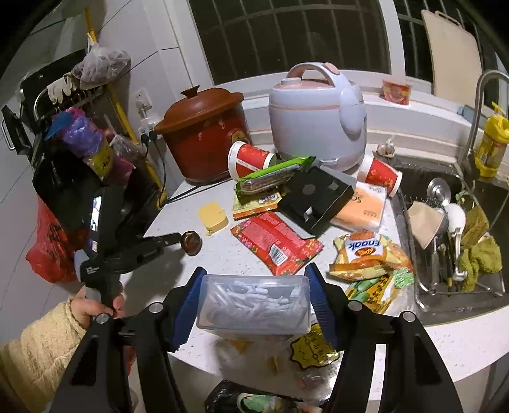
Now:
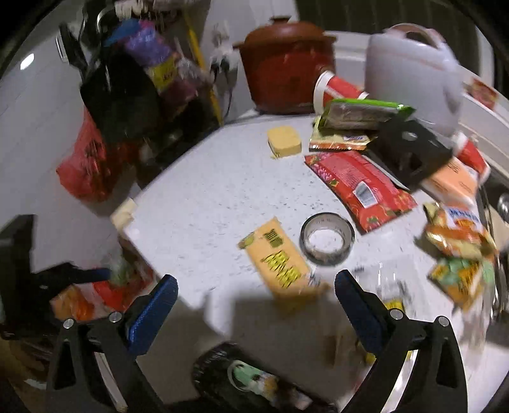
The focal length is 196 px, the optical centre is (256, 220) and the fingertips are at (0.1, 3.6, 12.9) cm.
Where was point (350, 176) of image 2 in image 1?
[265, 241]
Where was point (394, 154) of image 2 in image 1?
[297, 210]
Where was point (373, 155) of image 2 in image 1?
[283, 213]
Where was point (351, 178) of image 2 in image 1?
[266, 243]
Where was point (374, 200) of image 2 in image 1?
[284, 257]
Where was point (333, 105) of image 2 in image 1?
[242, 183]
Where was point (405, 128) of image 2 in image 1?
[306, 181]
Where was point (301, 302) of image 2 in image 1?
[247, 342]
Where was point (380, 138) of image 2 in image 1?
[286, 198]
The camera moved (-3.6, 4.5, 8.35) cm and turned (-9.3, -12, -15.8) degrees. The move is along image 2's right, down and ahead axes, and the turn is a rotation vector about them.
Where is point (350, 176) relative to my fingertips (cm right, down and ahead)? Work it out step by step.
In image 1: (265, 241)
Lens distortion: too large to triangulate
Depth by eye ≈ 19.7 cm
Right of the camera ≈ 10.4 cm
Down from the camera ≈ -4.9 cm
From the fingertips = (right, down, depth) - fingertips = (10.4, -4.9, 19.7) - (0.1, 3.6, 12.9) = (10.3, -8.5, 6.8) cm
Is that point where the fingertips would close? no
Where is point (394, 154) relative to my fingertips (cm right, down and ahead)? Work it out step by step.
In image 1: (297, 210)
Lens distortion: too large to triangulate
Depth by eye ≈ 17.7 cm
Right of the camera ≈ 16.1 cm
Down from the camera ≈ -7.7 cm
From the fingertips = (right, down, depth) - fingertips = (16.1, -7.7, 17.7) - (0.1, 3.6, 12.9) = (16.0, -11.3, 4.8) cm
Is that point where the fingertips would close? no
